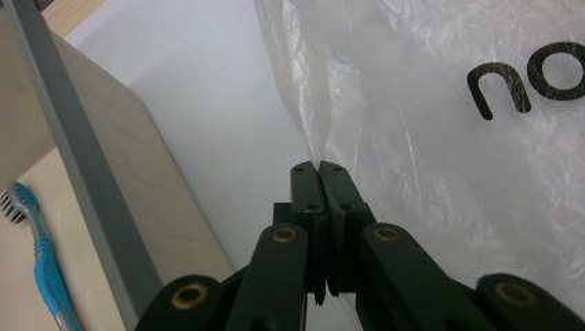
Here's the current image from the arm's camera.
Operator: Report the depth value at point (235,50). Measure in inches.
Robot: I'd estimate 8.1 in.
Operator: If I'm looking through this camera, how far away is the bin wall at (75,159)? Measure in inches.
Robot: Somewhere near 3.8 in.
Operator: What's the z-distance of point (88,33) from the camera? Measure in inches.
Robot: Somewhere near 10.0 in.
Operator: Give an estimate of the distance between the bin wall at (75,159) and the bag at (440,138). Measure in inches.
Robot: Roughly 6.2 in.
